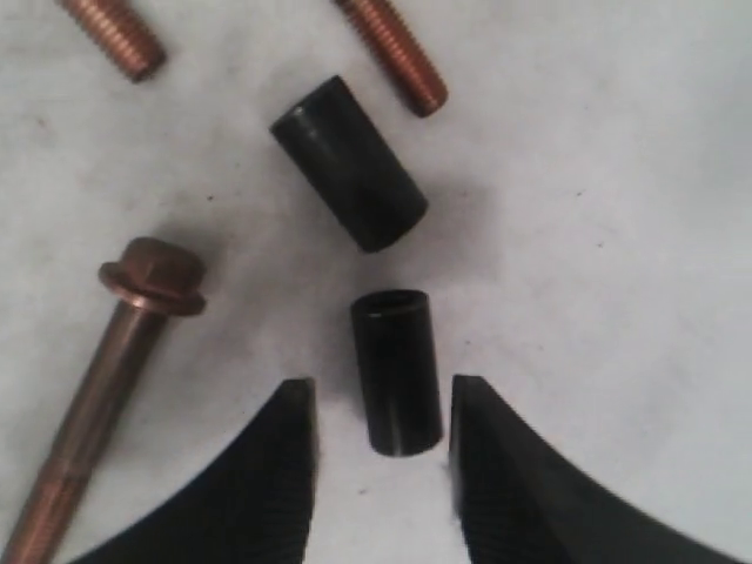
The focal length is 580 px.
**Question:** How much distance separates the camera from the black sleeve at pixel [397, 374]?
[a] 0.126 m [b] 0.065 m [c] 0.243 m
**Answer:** a

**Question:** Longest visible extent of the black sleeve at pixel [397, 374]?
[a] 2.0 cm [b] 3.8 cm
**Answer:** b

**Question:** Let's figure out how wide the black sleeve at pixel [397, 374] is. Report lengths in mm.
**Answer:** 17 mm.

